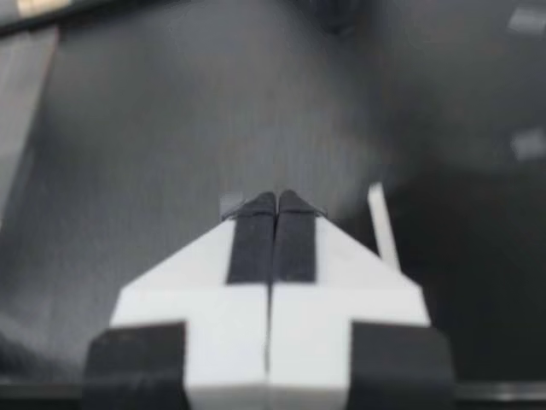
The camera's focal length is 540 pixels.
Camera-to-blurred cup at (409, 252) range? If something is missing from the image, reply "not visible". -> not visible
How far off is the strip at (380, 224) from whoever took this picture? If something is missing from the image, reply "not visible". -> 37.6 centimetres
